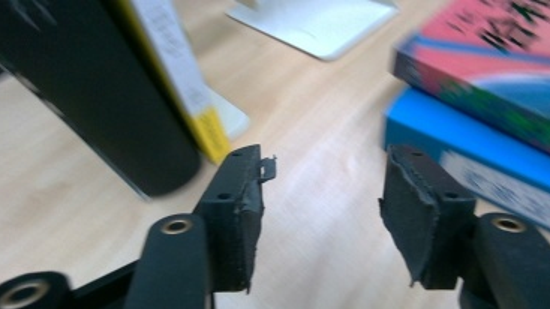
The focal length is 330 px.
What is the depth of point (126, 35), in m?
0.143
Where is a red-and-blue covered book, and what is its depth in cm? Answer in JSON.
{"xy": [516, 59], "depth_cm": 14.5}
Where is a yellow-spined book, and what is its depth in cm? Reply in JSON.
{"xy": [152, 18], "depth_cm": 12.5}
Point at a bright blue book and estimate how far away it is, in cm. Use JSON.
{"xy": [526, 182], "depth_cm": 13.4}
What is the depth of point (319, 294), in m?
0.146
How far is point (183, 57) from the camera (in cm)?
14.2
